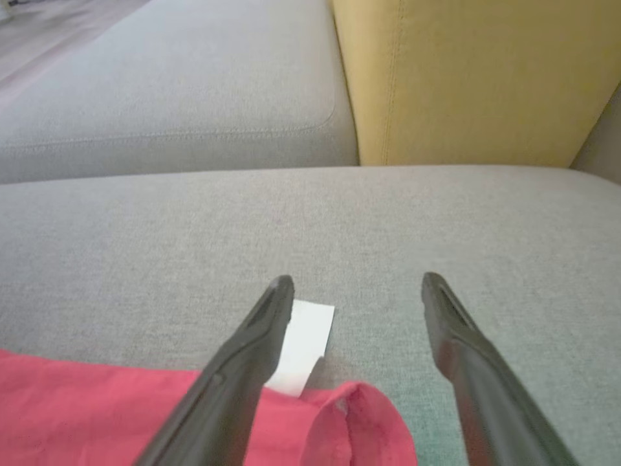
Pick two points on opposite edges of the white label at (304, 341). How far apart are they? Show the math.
Physical size ~ 5.5 cm
Edge pixels: (286, 394), (317, 303)
Size in the image = sqrt((317 - 286)**2 + (394 - 303)**2) = 96 px
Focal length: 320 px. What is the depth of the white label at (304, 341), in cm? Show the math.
Distance = focal length * physical size / size in the image = 320 * 5.5 / 96 = 18.3 cm
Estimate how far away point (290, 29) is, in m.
0.676
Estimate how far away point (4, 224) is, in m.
0.247
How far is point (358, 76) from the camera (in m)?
0.453
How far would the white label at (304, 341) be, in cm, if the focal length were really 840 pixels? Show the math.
Distance = focal length * physical size / size in the image = 840 * 5.5 / 96 = 48.1 cm
